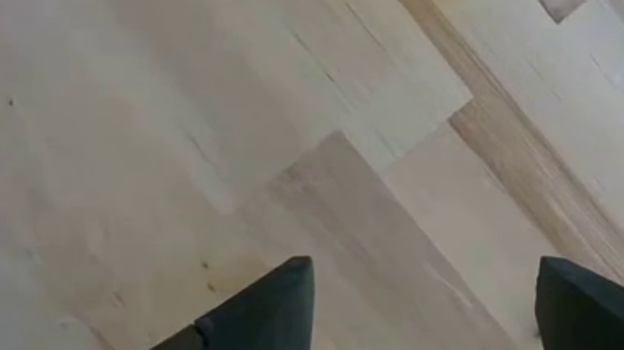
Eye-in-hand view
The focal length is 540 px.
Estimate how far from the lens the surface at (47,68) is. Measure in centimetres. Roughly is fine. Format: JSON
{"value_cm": 16}
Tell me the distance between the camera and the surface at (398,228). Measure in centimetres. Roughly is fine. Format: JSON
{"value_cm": 17}
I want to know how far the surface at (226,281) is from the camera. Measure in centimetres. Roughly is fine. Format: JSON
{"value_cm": 16}
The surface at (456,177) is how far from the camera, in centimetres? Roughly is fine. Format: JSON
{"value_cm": 17}
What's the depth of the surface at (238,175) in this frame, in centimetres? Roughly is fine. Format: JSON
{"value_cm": 16}
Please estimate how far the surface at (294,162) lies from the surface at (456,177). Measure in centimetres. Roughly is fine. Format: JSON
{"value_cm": 5}
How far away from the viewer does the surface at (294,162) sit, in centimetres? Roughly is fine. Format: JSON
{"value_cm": 16}
